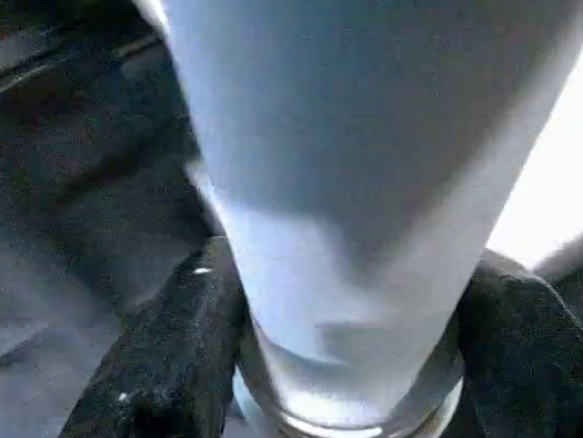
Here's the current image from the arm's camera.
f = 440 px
Prompt: In this photo, does pixel 385,424 lie less than 2 inches from the point the shot was taken from?
A) Yes B) No
Response: B)

Prompt: Work out how much farther pixel 262,375 lies from the camera than pixel 156,400 does.
A) 2.0 inches B) 1.3 inches C) 4.8 inches D) 3.1 inches
Response: B)

Prompt: Depth to pixel 290,436, please.
A) 2.4 inches B) 3.7 inches
Response: B)

Prompt: Are the camera and pixel 261,385 separated by more than 5.1 inches?
A) Yes B) No
Response: B)

